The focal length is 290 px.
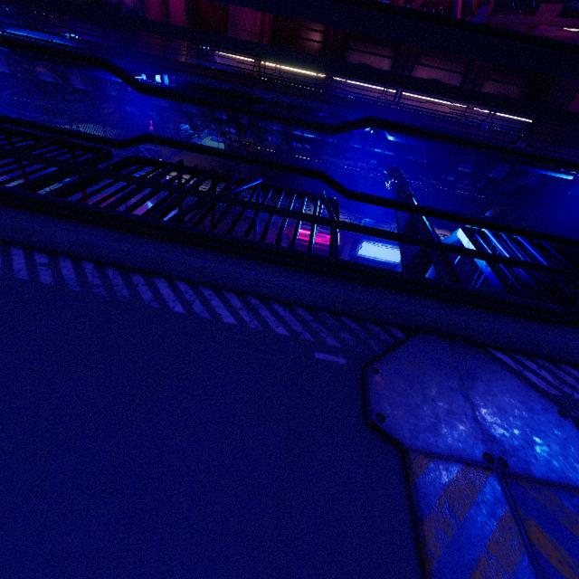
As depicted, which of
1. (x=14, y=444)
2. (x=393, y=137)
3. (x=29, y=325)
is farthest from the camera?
(x=393, y=137)

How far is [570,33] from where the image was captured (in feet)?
38.4

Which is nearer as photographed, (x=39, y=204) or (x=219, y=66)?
(x=39, y=204)

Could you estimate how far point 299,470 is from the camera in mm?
1104

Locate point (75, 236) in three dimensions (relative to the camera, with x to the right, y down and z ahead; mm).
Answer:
(-1323, -327, 1790)

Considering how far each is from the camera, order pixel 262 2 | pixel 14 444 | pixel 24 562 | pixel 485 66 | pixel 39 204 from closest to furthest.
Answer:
pixel 24 562, pixel 14 444, pixel 262 2, pixel 39 204, pixel 485 66

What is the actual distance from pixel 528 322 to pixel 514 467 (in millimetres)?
1017

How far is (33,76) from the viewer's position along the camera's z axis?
41.0 ft

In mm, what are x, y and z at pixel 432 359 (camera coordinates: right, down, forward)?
(804, 393, 1623)

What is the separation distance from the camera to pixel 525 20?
11133 millimetres

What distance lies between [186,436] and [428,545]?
0.92 metres

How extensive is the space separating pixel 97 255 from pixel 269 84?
15.7 meters

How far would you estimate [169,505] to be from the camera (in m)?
0.96

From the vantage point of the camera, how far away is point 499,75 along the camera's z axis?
19938mm

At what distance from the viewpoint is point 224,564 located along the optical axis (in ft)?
2.86

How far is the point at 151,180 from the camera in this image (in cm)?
170

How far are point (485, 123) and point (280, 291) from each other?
2663cm

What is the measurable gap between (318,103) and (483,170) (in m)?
7.52

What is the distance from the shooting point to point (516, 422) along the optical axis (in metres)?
1.39

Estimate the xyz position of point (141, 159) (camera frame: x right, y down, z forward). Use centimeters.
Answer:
(-202, -178, 396)

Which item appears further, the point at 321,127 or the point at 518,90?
the point at 518,90

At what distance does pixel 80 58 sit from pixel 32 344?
4.46 feet

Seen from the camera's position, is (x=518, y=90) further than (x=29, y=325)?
Yes
